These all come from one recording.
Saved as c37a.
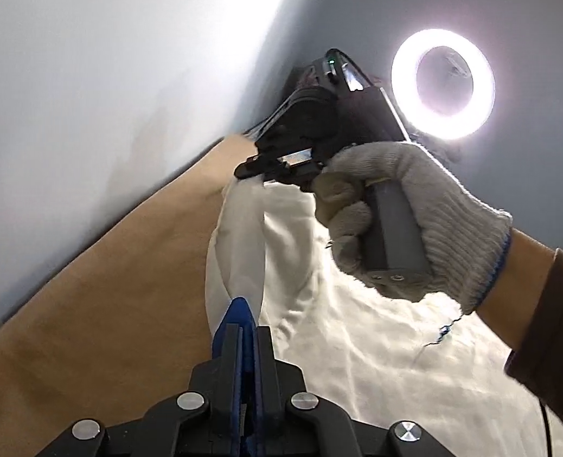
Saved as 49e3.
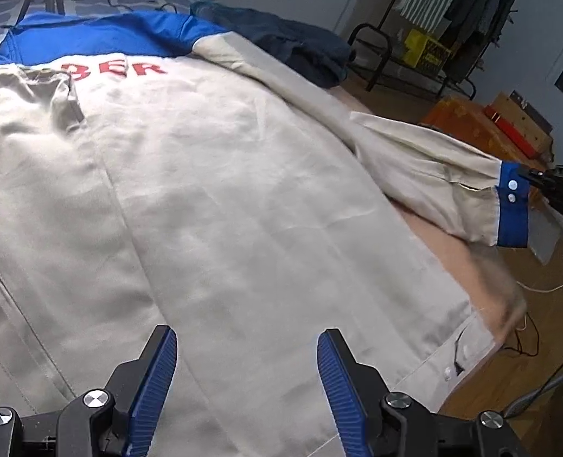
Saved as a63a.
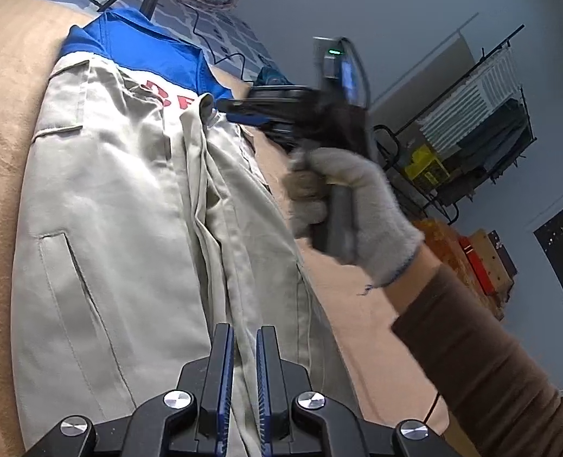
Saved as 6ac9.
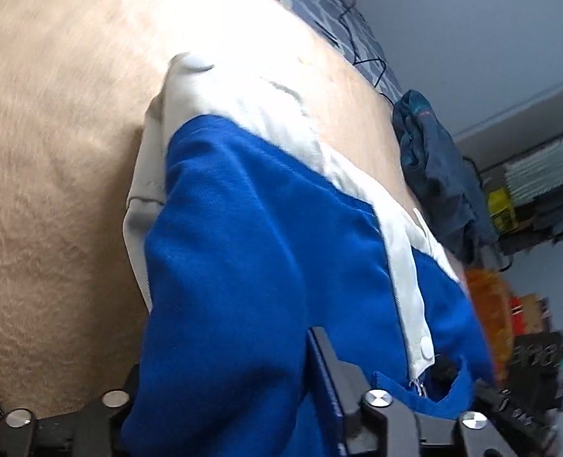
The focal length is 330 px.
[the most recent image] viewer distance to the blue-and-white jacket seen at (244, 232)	0.098 m
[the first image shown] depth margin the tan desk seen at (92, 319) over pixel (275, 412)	0.140 m
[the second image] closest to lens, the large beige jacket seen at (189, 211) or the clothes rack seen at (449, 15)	the large beige jacket
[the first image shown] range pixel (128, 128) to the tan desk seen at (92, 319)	0.183 m
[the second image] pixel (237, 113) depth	0.370 m
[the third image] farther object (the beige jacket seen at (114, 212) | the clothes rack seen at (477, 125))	the clothes rack
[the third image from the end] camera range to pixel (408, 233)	0.342 m
